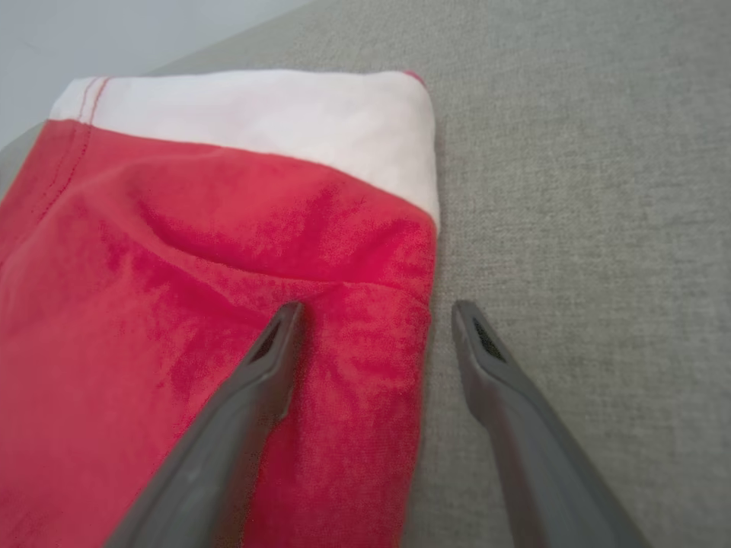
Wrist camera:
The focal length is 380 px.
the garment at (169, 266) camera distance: 0.11 m
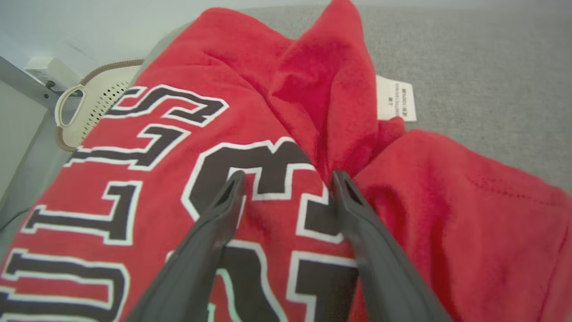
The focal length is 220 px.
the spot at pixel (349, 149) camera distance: 0.10 m
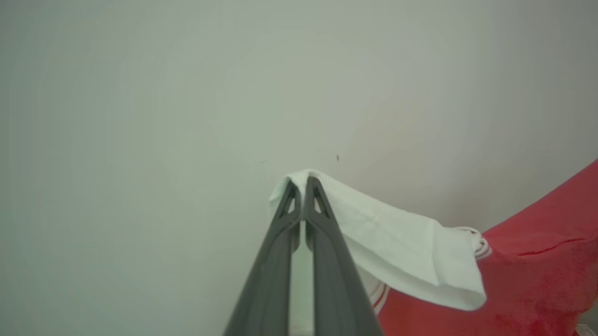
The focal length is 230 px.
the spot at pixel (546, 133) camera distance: 0.41 m
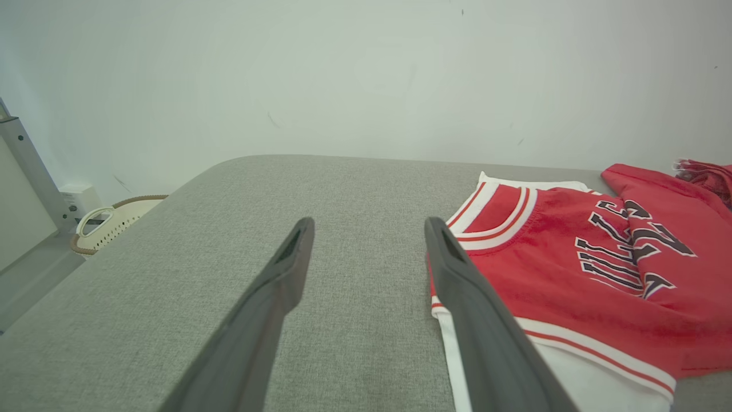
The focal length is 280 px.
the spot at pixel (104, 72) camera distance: 0.59 m
